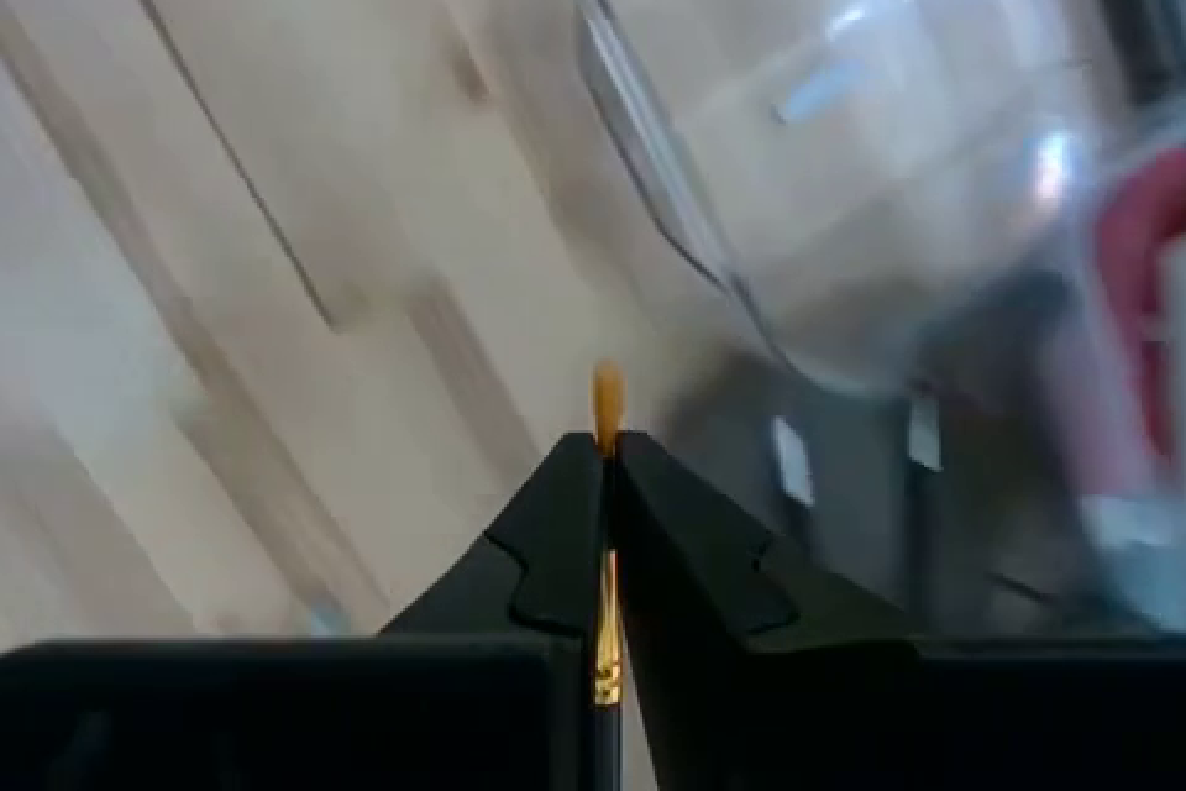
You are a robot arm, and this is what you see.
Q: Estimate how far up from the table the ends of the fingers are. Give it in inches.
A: 7.2
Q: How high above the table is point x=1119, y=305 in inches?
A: 1.9
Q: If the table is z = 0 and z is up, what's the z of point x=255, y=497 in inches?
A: 0.0
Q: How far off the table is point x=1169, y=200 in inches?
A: 2.3
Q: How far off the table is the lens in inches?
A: 11.1
